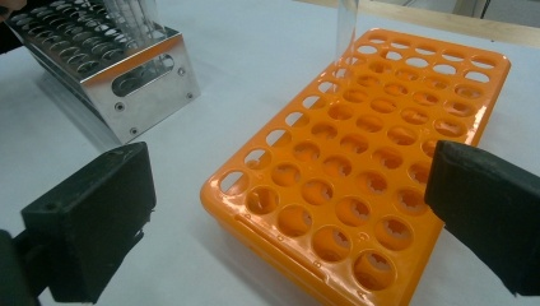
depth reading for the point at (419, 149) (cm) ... 17.1
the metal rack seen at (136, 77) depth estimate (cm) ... 26.1
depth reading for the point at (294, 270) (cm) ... 13.6
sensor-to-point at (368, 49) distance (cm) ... 26.2
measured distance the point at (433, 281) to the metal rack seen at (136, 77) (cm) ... 28.6
